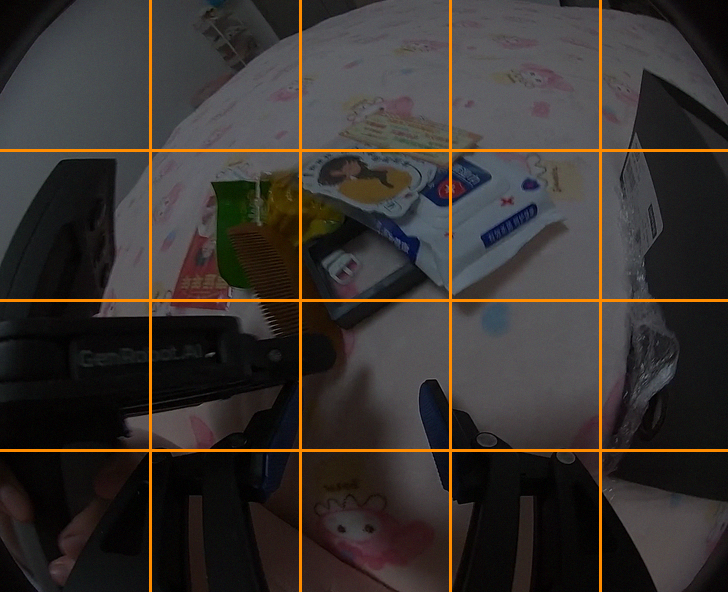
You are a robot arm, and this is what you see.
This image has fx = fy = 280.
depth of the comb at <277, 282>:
155 millimeters
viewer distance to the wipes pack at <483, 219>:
140 millimeters
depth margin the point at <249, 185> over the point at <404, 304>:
48 millimeters
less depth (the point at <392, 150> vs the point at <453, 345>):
The point at <453, 345>
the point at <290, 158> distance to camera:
260 millimeters
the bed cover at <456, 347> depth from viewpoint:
139 millimeters
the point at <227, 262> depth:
190 millimeters
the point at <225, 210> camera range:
208 millimeters
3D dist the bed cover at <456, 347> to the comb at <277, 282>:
104 millimeters
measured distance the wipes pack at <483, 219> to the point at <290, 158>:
208 millimeters
